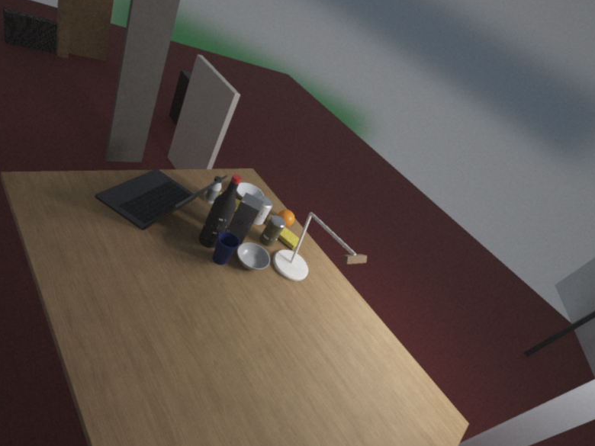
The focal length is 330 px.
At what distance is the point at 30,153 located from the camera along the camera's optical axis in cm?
213.2

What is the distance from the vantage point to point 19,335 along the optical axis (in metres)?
1.389

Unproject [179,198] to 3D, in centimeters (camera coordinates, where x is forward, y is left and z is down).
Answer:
(128.7, 46.5, -9.6)

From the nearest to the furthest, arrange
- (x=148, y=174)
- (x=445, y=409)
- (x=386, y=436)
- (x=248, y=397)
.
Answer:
(x=248, y=397), (x=386, y=436), (x=445, y=409), (x=148, y=174)

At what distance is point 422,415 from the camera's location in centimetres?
108.5

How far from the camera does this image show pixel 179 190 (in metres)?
1.320

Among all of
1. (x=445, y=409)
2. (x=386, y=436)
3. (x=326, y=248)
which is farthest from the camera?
(x=326, y=248)

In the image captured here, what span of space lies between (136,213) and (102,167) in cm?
152.9

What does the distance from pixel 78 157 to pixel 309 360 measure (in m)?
2.220

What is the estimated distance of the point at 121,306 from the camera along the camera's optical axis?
2.900 ft

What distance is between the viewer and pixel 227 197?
3.514 feet

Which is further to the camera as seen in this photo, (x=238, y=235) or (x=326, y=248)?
(x=326, y=248)

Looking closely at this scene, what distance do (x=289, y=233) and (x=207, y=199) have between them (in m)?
0.374

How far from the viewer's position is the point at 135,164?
8.318 ft

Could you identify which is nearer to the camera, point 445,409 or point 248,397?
point 248,397

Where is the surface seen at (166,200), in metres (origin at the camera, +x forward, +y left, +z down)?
(1.244, 0.499, -0.084)

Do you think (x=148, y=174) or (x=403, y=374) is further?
(x=148, y=174)

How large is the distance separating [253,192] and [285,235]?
11.78 inches

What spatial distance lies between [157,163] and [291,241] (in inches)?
70.41

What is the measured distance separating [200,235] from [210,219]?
10.4cm

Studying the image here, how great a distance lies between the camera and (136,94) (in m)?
2.184

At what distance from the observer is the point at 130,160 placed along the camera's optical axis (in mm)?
2516

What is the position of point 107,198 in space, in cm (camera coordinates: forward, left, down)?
(111.6, 65.1, -8.3)
